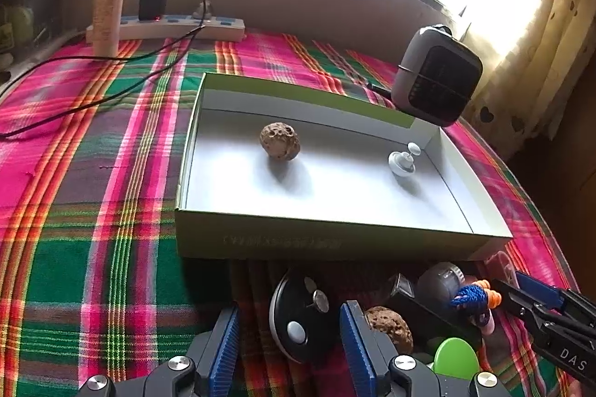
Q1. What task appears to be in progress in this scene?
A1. Small objects appear to be being sorted into or out of an open box.

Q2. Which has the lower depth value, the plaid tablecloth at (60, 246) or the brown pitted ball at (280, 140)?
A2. That's the plaid tablecloth.

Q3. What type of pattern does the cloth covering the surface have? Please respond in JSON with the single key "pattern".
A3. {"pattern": "plaid"}

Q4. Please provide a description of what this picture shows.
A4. Robotic grippers with blue pads are positioned at the lower edge of a colourful cloth-covered surface, on which there are an open container with a white interior and several small objects.

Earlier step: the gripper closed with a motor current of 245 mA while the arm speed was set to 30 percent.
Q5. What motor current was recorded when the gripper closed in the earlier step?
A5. 245 mA

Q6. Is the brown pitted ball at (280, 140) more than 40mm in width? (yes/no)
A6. no

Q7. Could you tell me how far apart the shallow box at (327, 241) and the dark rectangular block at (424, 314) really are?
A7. Straight line: 61mm.

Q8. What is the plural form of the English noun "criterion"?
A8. Criteria

